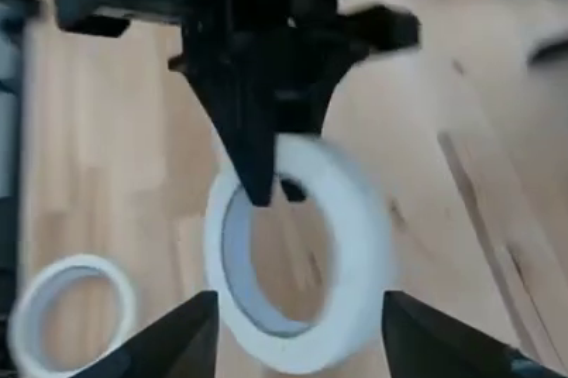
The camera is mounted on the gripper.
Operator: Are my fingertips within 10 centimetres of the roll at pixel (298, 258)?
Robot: no
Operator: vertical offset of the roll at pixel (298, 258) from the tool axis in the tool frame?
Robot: 9.0 centimetres down
